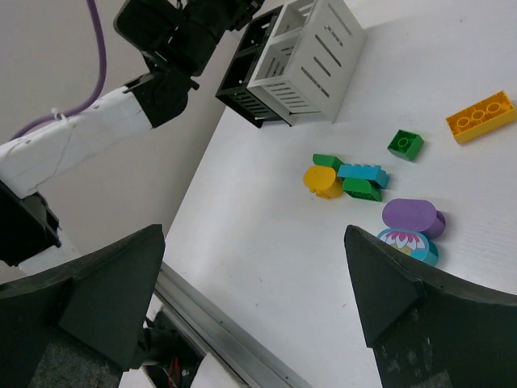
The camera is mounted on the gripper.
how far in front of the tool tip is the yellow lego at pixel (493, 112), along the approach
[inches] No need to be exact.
8 inches.
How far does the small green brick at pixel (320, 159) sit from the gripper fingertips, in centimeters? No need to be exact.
37 centimeters.
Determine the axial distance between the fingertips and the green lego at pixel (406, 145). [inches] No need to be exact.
9 inches.
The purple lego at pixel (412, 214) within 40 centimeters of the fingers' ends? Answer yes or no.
Yes.
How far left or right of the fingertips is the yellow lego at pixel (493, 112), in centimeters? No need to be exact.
26 centimeters right.
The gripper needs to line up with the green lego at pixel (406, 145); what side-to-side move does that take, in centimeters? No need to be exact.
19 centimeters right.
